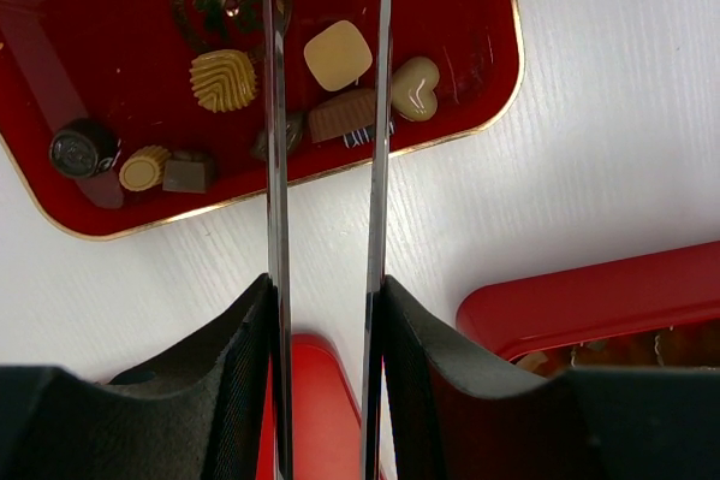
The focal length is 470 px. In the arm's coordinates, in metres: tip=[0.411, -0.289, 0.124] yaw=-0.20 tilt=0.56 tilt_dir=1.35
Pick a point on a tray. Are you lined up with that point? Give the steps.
Tray: pixel (66, 34)
Spot straight below the gripper: (325, 200)
Offset right in the image ≈ -0.120 m
Offset up in the image ≈ 0.081 m
Image right, in the arm's axes = (cos(yaw), sin(yaw)) = (cos(-0.20), sin(-0.20)) = (0.980, -0.199)
Image up, in the arm's axes = (-sin(yaw), cos(yaw)) = (0.199, 0.980)
Move = offset right × image right + offset up × image up = -0.120 × (0.980, -0.199) + 0.081 × (0.199, 0.980) = (-0.101, 0.103) m
Goal = tip + move = (0.411, -0.289) + (-0.101, 0.103) = (0.310, -0.186) m
Distance to move = √((-0.101)² + 0.103²) = 0.144 m
Lined up (within 0.02 m)? 0.144 ≥ 0.02, so no
